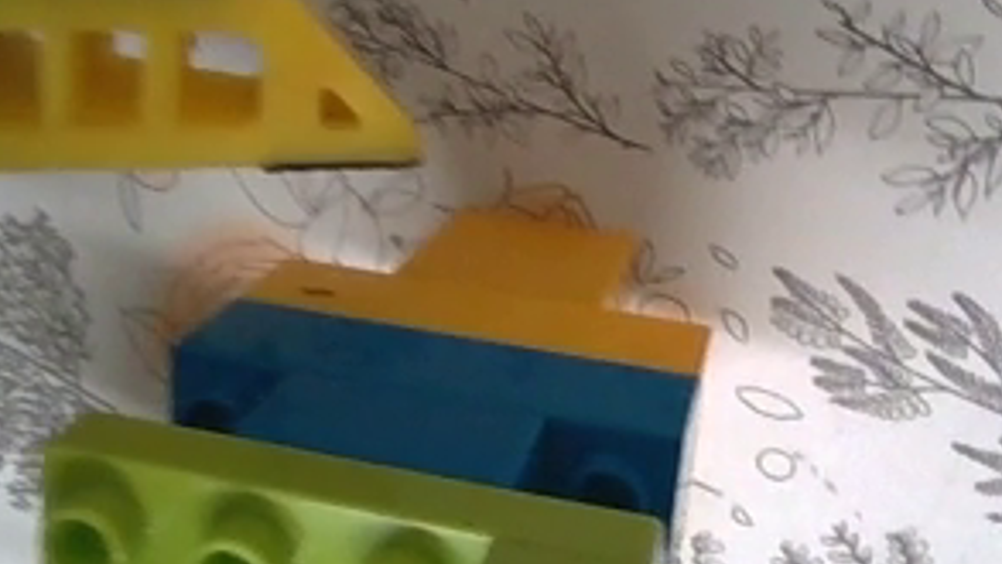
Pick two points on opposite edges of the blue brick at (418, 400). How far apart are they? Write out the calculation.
Physical size ≈ 6.2 cm
Opposite edges: (175, 352), (682, 453)
Apparent size = sqrt((682 - 175)^2 + (453 - 352)^2) = 517 px
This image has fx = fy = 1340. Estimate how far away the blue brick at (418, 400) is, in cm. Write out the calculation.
Distance = focal length * physical size / apparent size = 1340 * 6.2 / 517 = 16.1 cm
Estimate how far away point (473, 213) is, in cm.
22.9
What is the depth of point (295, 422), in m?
0.148
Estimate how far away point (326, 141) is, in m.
0.155
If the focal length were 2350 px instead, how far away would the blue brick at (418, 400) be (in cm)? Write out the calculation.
Distance = focal length * physical size / apparent size = 2350 * 6.2 / 517 = 28.2 cm
